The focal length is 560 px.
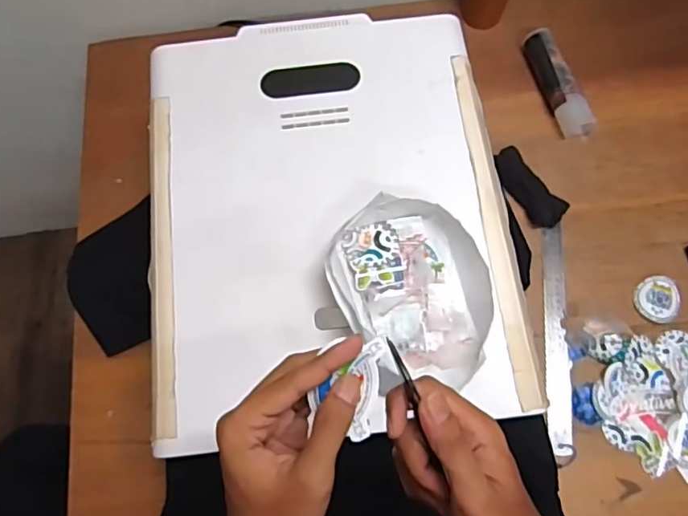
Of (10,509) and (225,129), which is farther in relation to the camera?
(10,509)

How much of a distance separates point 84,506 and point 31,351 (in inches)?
41.57

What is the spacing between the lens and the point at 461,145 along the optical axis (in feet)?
2.16

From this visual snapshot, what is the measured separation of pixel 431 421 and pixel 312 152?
40.7 centimetres

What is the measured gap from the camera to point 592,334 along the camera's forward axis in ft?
2.44

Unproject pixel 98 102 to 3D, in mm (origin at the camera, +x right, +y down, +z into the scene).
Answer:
(-393, -250, 879)

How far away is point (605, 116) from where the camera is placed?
0.86 meters

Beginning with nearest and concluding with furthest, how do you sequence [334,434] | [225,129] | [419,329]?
[334,434] < [419,329] < [225,129]

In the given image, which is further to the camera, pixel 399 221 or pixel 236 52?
pixel 236 52

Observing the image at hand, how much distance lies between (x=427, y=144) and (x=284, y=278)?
0.23 metres

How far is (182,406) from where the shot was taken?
0.57m

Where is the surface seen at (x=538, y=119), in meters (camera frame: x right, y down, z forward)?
(0.294, -0.210, 0.850)

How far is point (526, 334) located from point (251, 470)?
0.37 meters

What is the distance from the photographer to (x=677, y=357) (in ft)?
2.42

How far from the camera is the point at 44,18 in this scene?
1.62 m

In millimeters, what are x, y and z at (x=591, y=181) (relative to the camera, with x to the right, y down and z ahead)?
(368, -114, 839)

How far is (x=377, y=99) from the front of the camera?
67.9 cm

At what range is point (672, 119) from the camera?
0.84 metres

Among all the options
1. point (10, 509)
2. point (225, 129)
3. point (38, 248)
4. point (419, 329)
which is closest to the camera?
point (419, 329)

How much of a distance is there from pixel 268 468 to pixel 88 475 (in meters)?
0.49

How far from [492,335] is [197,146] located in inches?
15.84

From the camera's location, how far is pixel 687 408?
2.360 ft

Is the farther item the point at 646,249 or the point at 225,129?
the point at 646,249
